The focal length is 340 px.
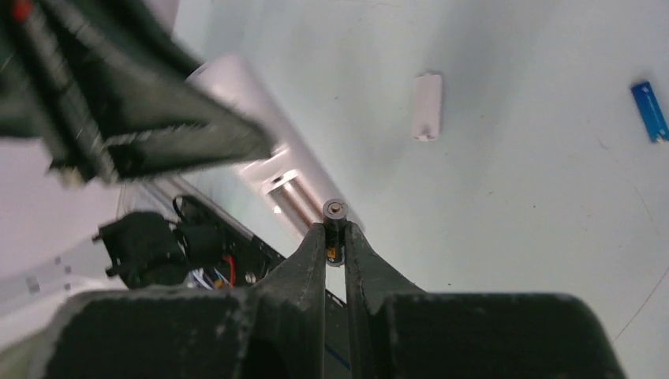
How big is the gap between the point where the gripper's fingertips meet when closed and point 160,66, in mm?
114

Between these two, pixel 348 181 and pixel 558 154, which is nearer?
pixel 558 154

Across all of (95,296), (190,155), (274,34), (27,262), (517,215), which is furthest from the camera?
(27,262)

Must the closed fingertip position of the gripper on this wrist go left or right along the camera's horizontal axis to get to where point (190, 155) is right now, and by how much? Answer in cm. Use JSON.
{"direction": "left", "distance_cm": 7.7}

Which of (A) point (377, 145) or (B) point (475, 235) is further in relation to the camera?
(A) point (377, 145)

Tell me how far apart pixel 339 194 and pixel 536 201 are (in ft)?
0.561

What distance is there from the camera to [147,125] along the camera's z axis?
169mm

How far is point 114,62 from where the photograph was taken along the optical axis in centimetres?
15.3

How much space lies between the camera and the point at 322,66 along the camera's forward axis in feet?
1.277

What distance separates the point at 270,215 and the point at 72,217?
448 millimetres

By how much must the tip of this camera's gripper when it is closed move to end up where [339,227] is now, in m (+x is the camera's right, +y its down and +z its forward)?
(0.001, -0.003, -0.013)

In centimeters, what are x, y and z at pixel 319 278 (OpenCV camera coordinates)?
(-0.5, 2.2, 8.6)

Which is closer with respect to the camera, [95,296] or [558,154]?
[95,296]

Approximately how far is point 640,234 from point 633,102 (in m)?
0.094

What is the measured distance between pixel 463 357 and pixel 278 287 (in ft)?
0.180

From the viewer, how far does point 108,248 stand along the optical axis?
36.7cm

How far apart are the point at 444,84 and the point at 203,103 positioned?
0.228 m

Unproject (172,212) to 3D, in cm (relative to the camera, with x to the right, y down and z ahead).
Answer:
(-27.8, 3.7, 56.9)

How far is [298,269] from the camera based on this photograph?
0.300 feet

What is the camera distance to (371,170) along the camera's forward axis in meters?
0.358

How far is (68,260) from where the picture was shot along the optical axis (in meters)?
0.355

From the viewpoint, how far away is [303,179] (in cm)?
19.9

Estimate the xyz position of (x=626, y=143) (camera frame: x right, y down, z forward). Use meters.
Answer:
(0.208, -0.034, 0.241)

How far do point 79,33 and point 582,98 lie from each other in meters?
0.316

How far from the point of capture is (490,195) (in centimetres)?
29.3

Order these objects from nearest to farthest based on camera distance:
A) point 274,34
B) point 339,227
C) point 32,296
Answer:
point 339,227 → point 32,296 → point 274,34

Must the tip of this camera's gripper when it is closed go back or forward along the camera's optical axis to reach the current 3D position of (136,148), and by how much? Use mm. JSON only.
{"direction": "forward", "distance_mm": 23}
